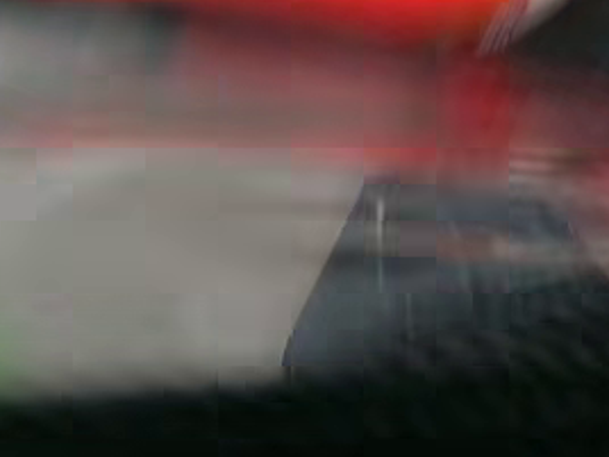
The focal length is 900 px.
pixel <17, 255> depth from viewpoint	17 cm
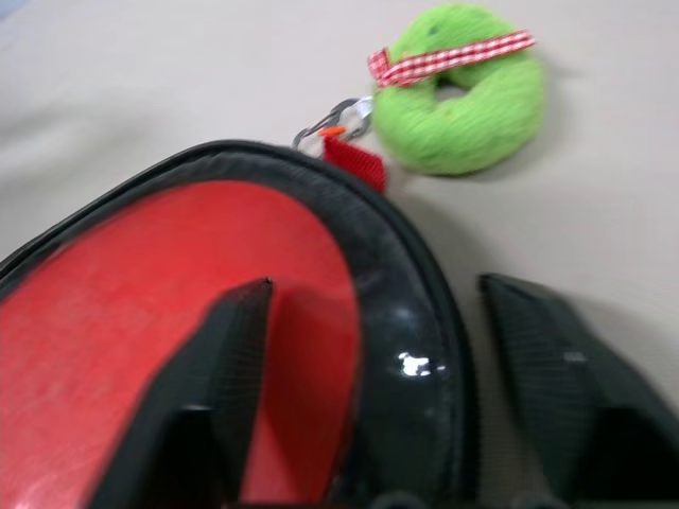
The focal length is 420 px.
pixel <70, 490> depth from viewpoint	10 cm
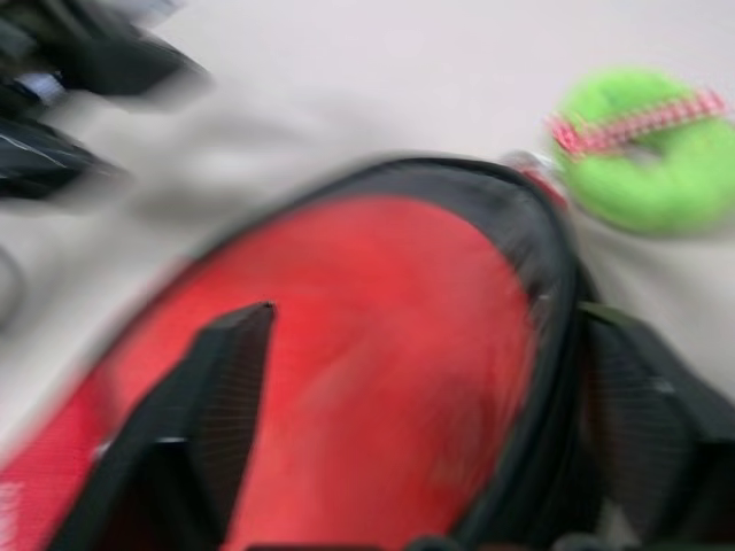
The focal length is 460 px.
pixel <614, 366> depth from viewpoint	8 cm
